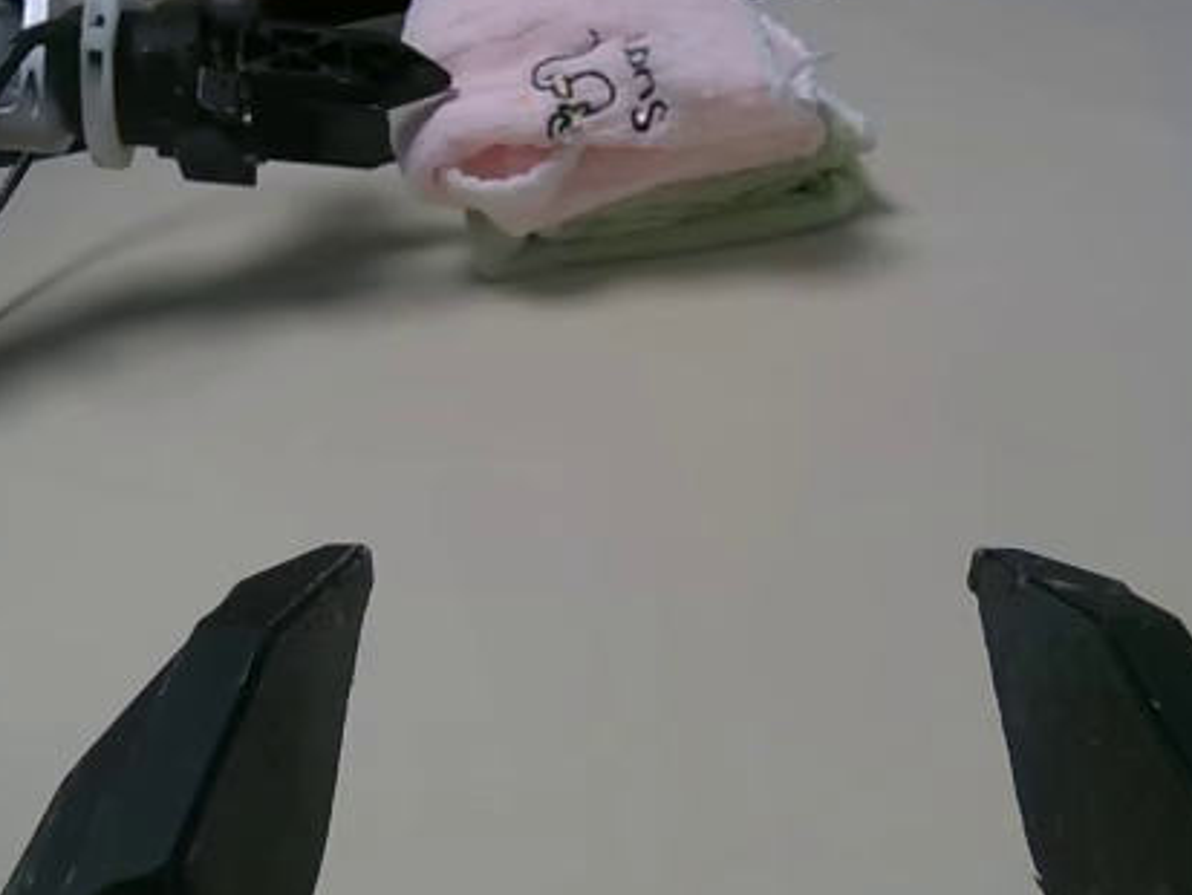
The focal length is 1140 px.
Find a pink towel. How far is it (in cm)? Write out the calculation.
Position in the image: (616, 70)
Endpoints: (404, 113), (760, 13)
Size in the image = √((760 − 404)² + (113 − 13)²) = 370 px
Real size ≈ 14.7 cm
Distance = focal length × real size / size in the image = 1140 × 14.7 / 370 = 45.3 cm
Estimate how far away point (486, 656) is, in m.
0.30
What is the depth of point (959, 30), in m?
0.69
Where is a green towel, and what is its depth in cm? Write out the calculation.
Position in the image: (803, 194)
Endpoints: (478, 269), (858, 159)
Size in the image = √((858 − 478)² + (269 − 159)²) = 396 px
Real size ≈ 16.9 cm
Distance = focal length × real size / size in the image = 1140 × 16.9 / 396 = 48.7 cm
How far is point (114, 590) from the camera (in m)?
0.34
